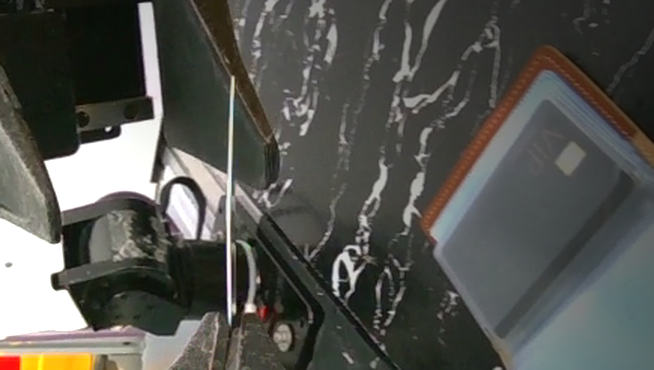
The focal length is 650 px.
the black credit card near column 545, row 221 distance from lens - 26 centimetres
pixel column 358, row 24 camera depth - 42 centimetres
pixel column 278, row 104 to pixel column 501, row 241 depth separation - 23 centimetres
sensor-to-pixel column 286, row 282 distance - 46 centimetres
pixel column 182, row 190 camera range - 66 centimetres
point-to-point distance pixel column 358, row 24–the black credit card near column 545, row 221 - 21 centimetres
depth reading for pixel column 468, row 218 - 30 centimetres
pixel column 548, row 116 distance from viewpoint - 26 centimetres
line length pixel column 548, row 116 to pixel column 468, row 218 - 6 centimetres
